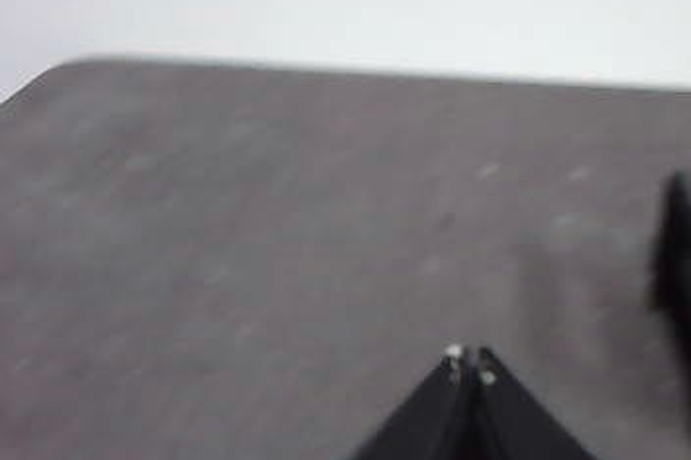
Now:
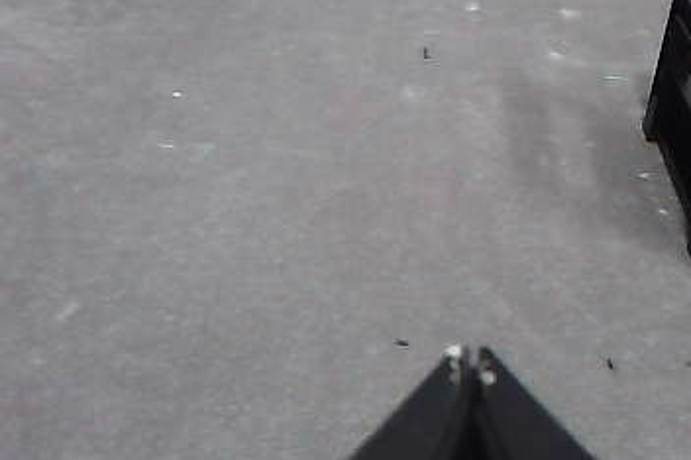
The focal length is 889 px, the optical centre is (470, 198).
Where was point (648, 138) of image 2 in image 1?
[653, 307]
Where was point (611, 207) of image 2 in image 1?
[619, 382]
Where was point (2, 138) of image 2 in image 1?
[64, 327]
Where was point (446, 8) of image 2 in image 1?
[465, 174]
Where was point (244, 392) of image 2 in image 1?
out of view
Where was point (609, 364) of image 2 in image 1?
out of view
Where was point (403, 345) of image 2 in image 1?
out of view
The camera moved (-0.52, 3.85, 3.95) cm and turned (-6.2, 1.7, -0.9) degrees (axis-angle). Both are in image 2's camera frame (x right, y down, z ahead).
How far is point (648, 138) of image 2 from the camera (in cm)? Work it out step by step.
In image 1: (653, 307)
Lens distortion: small
With the camera's turn undone = (653, 307) rotated by (6.2, -1.7, 0.9) degrees = (623, 213)
Disparity in y = 213 - 138 = 75 px
Pixels from centre = 213 - 198 = 15 px
Depth = (focal length * move down - pixels from centre * move ahead) / disparity = (889 * 3.85 - 15 * 3.95) / 75 = (3422.65 - 59.25) / 75 = 3363.4 / 75 = 44.8 cm
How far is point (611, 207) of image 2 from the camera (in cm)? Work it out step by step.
In image 1: (619, 382)
Lens distortion: small
With the camera's turn undone = (619, 382) rotated by (6.2, -1.7, 0.9) degrees = (588, 285)
Disparity in y = 285 - 207 = 78 px
Pixels from centre = 285 - 198 = 87 px
Depth = (focal length * move down - pixels from centre * move ahead) / disparity = (889 * 3.85 - 87 * 3.95) / 78 = (3422.65 - 343.65) / 78 = 3079 / 78 = 39.5 cm
